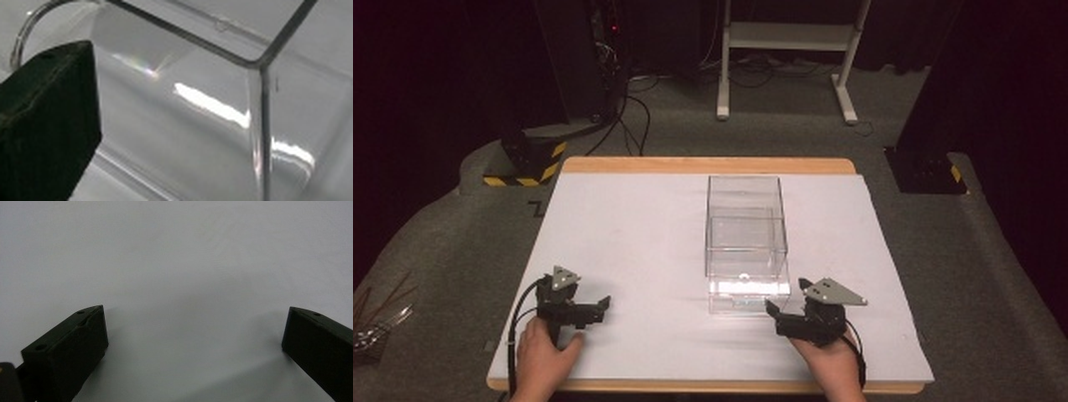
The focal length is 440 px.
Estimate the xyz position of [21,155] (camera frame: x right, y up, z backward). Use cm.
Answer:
(-2.3, -0.8, -7.0)

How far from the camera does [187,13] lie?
0.222 metres

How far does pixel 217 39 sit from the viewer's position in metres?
0.209

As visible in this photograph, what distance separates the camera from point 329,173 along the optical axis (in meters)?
0.161

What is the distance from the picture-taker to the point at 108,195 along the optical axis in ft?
0.570

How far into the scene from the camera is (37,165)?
75mm

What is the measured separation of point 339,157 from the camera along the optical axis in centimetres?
16.4

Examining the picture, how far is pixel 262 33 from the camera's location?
20.7cm

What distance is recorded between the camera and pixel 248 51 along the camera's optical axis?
0.202m

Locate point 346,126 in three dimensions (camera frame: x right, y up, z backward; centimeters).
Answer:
(6.7, -1.1, -17.1)

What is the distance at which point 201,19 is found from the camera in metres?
0.219
